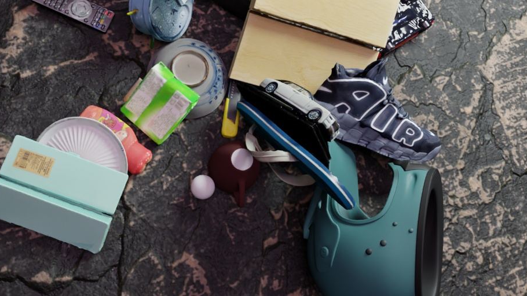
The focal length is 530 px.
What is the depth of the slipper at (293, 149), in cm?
82.5
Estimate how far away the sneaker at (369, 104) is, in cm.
91.2
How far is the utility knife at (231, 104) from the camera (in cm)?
95.3
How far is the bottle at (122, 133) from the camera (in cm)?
87.3
